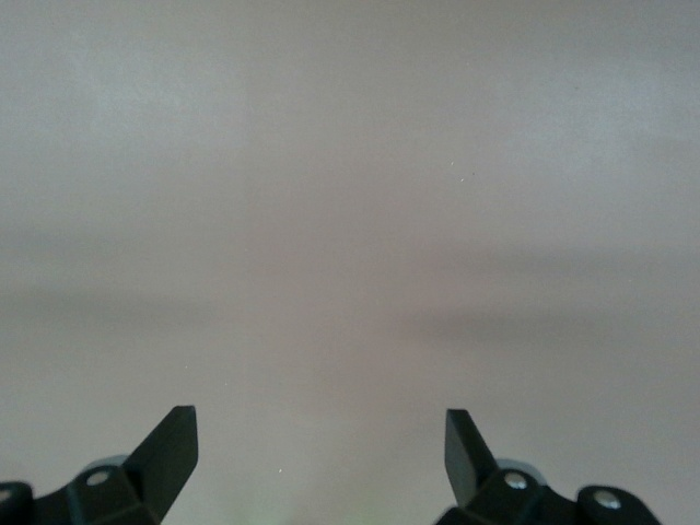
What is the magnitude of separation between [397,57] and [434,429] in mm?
485

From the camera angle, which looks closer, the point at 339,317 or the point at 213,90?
the point at 213,90

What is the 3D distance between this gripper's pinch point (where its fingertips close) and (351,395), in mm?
433

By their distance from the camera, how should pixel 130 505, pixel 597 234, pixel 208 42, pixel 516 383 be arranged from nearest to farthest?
pixel 130 505
pixel 208 42
pixel 597 234
pixel 516 383

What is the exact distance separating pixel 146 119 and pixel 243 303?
0.249 metres

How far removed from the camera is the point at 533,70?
0.482 metres

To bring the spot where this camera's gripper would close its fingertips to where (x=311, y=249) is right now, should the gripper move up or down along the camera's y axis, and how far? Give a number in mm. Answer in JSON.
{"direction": "up", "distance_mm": 78}

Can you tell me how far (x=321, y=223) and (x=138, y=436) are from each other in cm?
40.5

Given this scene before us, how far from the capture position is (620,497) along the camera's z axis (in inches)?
3.71

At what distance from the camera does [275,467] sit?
0.610m

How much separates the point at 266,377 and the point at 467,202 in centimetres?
35.0

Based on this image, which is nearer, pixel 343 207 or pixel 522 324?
pixel 343 207

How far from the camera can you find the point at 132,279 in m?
0.541

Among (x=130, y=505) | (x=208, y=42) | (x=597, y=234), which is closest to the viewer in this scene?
(x=130, y=505)

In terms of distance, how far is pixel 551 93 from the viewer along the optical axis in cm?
48.8

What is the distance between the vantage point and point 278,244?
530 mm

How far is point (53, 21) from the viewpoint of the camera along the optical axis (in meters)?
0.469

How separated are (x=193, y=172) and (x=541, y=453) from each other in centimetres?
60.7

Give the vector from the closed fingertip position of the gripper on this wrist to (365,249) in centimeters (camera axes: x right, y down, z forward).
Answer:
(2.7, -7.8, 36.8)

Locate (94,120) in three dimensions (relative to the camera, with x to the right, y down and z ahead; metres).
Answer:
(-0.304, -0.169, 0.494)

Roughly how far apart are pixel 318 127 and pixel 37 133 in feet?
1.096

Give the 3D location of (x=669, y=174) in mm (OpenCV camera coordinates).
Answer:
(384, -109, 508)

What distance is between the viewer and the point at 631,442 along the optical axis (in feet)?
1.948

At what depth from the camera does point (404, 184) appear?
513mm

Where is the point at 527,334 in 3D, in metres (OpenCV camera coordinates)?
(0.231, 0.093, 0.558)

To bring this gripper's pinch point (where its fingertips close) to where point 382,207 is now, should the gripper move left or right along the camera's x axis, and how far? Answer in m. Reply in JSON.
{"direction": "right", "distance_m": 0.047}

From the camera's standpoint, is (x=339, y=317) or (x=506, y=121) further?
(x=339, y=317)
